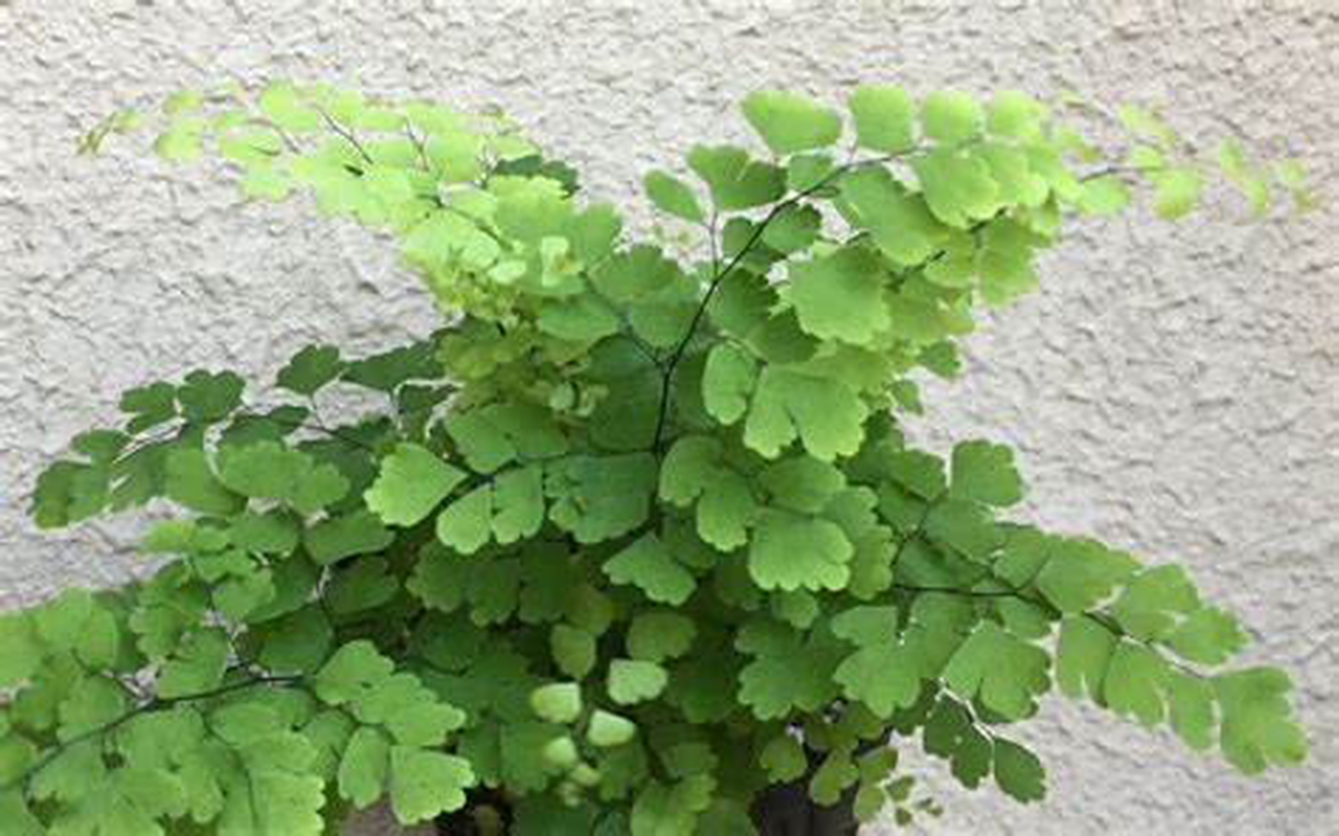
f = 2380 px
- Need depth of the young pale green leaf near (803, 416) from the camera.
- The young pale green leaf near (803, 416) is at a depth of 40.3 centimeters.
- Need depth of the green leaflet near (411, 484) from the camera.
- The green leaflet near (411, 484) is at a depth of 42.2 centimeters.
- Roughly how long would you say the young pale green leaf near (803, 416) is?
- Taking its longest dimension, the young pale green leaf near (803, 416) measures about 1.9 centimeters.
- Can you estimate how wide the green leaflet near (411, 484) actually is?
- Measured across, the green leaflet near (411, 484) comes to 1.6 centimeters.
